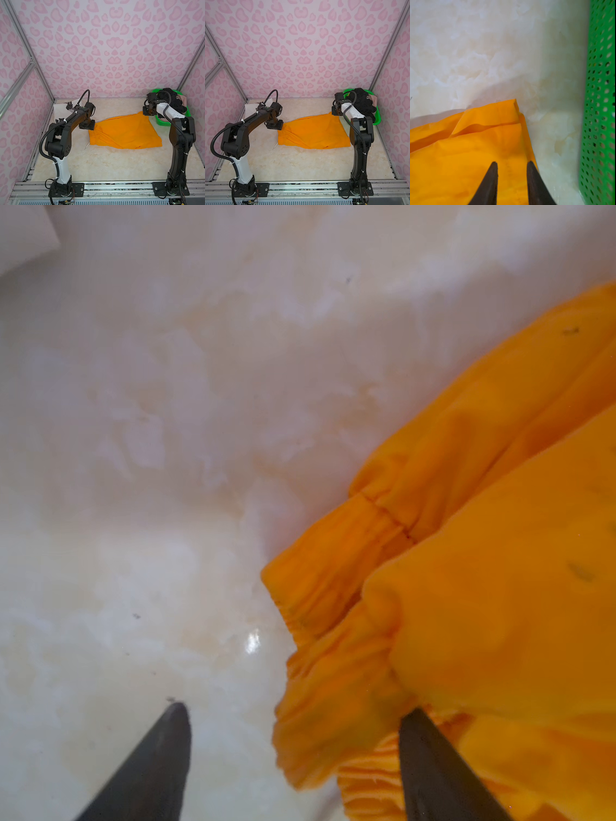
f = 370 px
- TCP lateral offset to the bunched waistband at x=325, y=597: 11 mm to the right
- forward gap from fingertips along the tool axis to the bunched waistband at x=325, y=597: 29 mm
